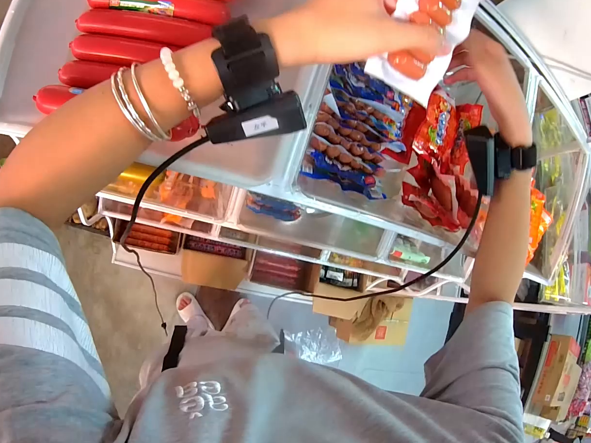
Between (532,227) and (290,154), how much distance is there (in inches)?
19.37

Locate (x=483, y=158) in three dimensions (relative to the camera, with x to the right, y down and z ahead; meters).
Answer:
(0.190, -0.064, 0.252)

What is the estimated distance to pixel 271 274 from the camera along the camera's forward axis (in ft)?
3.14

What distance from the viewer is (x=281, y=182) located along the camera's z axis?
0.25 m

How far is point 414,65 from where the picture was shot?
0.594ft

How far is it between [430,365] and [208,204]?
0.62 meters

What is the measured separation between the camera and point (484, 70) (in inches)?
8.96

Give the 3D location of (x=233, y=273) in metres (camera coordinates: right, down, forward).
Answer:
(-0.193, 0.164, 0.910)

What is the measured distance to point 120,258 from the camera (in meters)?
0.84

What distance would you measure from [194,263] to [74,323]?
0.71m

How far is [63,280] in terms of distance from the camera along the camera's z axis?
15.4cm

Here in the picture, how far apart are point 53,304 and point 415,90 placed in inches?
11.53

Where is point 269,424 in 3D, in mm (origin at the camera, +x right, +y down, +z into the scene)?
(-19, 177, 216)

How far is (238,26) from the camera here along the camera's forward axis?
141 mm

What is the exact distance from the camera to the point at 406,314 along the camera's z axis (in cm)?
129.6

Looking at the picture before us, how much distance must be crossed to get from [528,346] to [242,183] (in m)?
1.91

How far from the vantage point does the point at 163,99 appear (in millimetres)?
155
